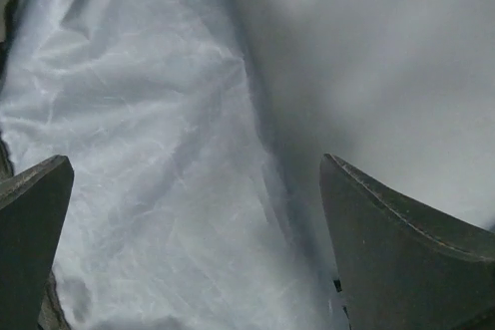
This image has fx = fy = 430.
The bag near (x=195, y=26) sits 2.9 inches from the gripper's fingertips.
